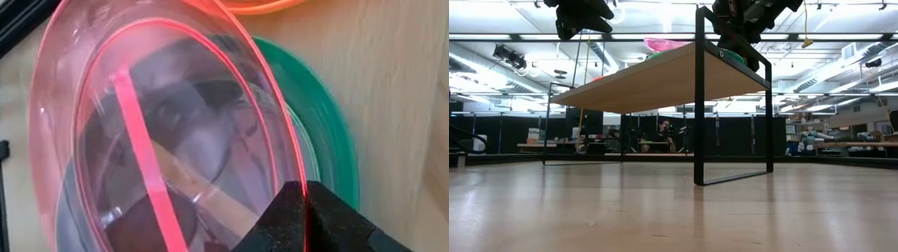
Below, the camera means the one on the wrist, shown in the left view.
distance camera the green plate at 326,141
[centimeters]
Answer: 14.4
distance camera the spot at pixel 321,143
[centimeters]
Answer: 14.5
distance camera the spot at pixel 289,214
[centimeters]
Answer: 8.0
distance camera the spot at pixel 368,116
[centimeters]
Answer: 15.2
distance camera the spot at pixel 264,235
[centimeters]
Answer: 7.0
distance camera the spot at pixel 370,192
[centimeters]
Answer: 14.2
